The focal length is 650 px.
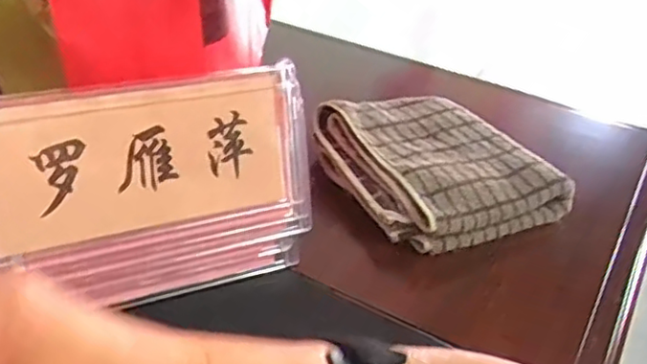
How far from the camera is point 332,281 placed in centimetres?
64.0

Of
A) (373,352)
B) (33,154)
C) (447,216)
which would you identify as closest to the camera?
(373,352)

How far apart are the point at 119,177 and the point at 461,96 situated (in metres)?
0.50

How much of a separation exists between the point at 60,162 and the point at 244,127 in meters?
0.12

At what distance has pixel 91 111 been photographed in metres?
0.40

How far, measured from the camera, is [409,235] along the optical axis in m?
0.52

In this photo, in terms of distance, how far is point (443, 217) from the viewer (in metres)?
0.51

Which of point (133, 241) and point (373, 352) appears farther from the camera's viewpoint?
point (133, 241)

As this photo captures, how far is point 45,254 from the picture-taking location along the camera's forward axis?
0.41m

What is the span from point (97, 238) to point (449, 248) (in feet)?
0.88

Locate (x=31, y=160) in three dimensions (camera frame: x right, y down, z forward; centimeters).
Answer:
(-17.3, -1.3, 38.8)

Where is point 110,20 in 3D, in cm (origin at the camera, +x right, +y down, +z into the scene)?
(-14.5, -11.0, 44.4)

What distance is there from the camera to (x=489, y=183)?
543 mm

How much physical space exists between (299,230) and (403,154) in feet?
0.44

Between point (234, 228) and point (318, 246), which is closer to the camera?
point (234, 228)

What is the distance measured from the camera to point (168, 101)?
0.41m

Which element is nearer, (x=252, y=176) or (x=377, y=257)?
(x=252, y=176)

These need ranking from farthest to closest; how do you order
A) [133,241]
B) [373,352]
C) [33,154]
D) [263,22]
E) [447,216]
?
[263,22] > [447,216] > [133,241] > [33,154] > [373,352]

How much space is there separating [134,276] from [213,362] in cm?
22.5

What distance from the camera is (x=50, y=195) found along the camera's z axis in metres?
0.40

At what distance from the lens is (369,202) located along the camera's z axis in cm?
54.4

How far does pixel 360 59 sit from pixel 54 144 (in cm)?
53.5

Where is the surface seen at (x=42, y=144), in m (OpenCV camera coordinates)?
(-0.167, -0.023, 0.389)
